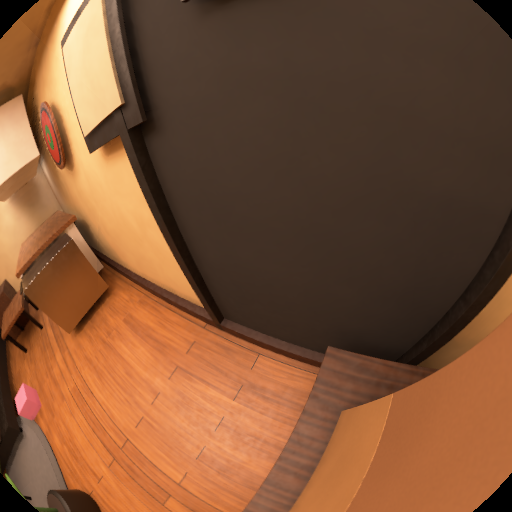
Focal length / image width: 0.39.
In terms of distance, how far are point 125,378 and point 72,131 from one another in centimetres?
197.3

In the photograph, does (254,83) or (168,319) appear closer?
(254,83)

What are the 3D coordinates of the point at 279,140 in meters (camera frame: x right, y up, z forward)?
(0.057, 0.278, 0.431)

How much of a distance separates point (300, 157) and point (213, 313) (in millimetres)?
1139

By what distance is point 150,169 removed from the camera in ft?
2.227

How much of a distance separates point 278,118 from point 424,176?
0.359m

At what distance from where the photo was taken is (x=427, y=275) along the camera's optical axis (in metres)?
0.455

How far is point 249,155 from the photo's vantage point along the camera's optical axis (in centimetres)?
49.6

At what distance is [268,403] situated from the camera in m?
1.052

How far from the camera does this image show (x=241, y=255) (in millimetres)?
814

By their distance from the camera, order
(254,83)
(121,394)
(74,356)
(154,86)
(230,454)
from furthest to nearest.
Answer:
(74,356), (121,394), (230,454), (154,86), (254,83)

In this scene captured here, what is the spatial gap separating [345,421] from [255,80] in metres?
0.909

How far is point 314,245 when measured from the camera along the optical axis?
0.606m

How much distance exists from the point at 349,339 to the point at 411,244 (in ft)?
2.090

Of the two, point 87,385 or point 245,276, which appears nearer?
point 245,276

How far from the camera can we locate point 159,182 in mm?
737

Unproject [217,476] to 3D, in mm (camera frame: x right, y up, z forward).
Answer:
(-235, -1348, 685)

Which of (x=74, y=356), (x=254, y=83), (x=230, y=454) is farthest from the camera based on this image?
(x=74, y=356)

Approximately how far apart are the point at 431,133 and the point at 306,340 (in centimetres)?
112.9

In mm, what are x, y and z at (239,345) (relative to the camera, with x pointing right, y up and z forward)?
(-123, -665, 1399)

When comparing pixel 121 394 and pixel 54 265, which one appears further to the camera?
pixel 54 265

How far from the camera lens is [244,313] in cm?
120.7

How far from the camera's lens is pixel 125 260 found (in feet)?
6.340
